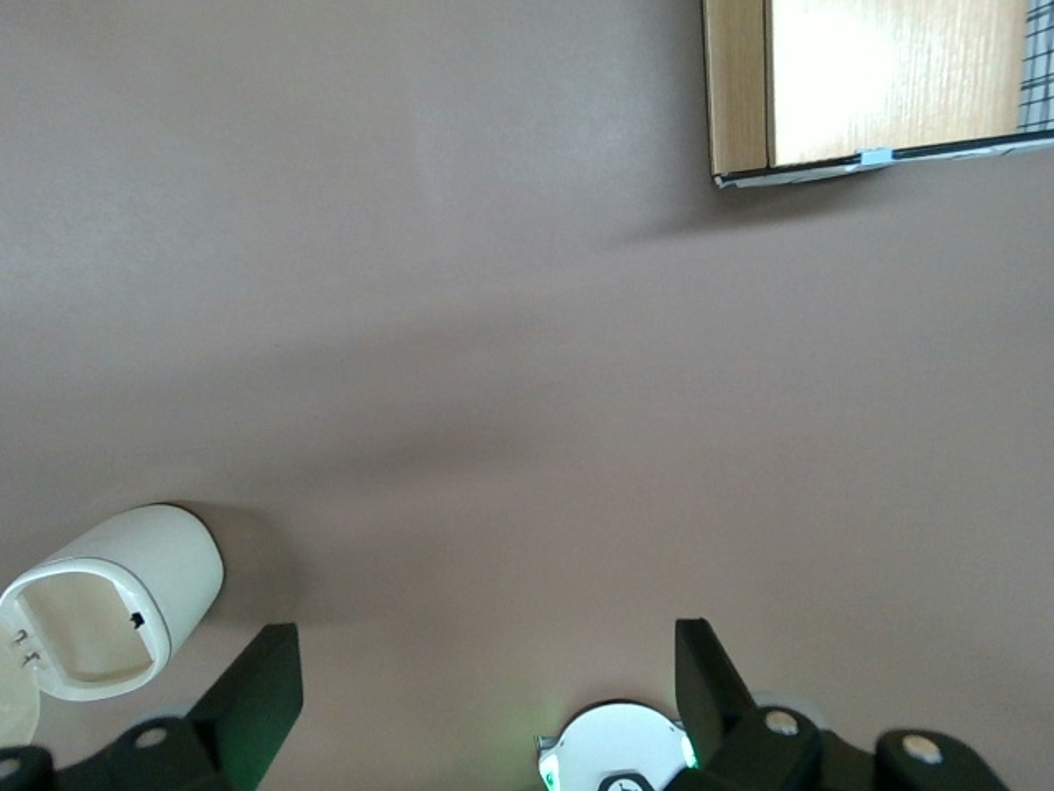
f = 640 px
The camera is 591 mm above the floor.
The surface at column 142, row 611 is 137 mm above the floor.
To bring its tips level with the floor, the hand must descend 457 mm.
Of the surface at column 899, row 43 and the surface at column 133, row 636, the surface at column 133, row 636 is lower.
